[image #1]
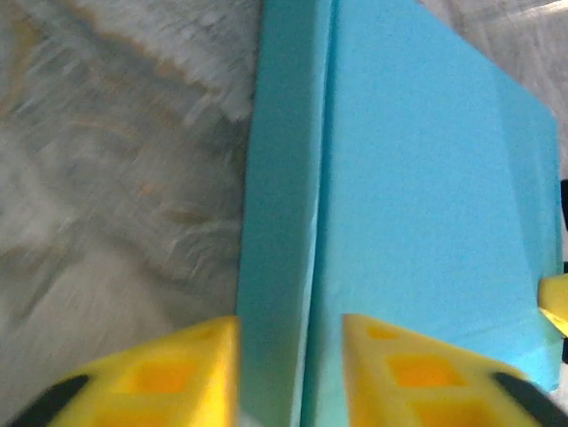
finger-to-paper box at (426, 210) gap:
0.069 m
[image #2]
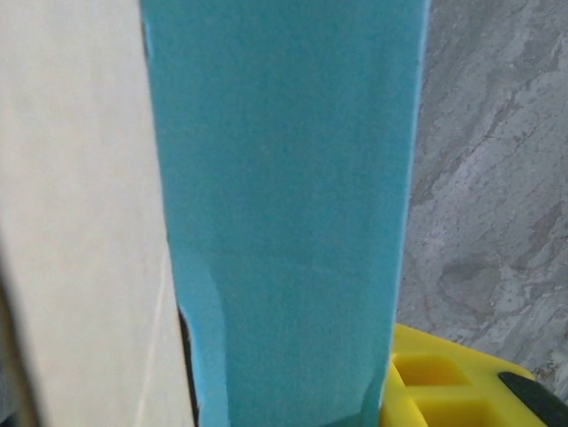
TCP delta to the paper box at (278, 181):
left by 0.002 m, then up by 0.051 m, then back by 0.023 m
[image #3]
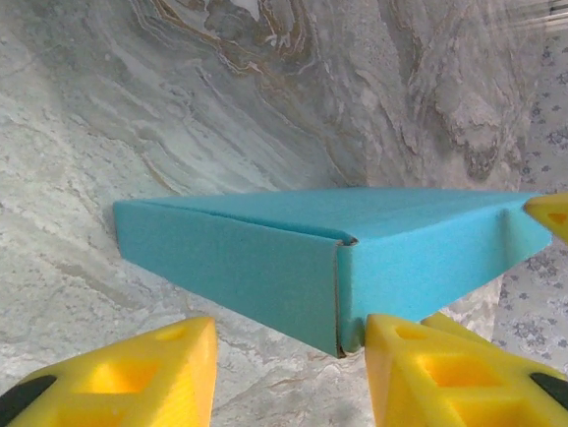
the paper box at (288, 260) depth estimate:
0.097 m
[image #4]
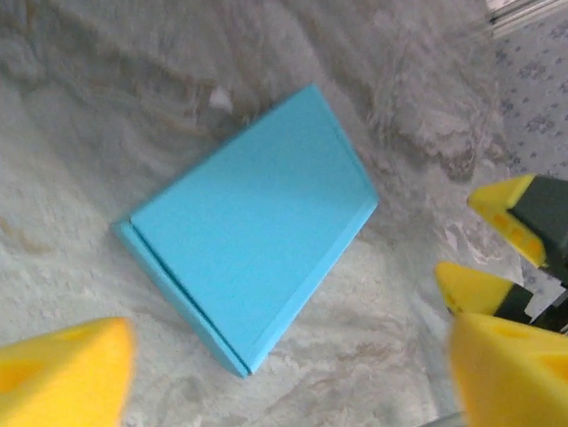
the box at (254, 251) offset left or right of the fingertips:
left by 0.023 m
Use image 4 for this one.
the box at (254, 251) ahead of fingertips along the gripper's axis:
0.158 m
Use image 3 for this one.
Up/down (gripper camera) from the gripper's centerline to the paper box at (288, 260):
up
